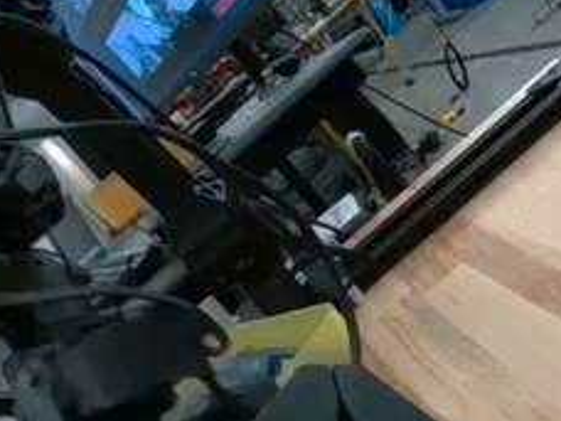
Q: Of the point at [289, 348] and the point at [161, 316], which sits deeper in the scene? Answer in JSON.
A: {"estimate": "point at [289, 348]"}
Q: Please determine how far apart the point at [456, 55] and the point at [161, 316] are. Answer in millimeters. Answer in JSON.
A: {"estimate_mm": 5654}
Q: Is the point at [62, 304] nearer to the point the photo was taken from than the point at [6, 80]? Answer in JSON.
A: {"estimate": true}
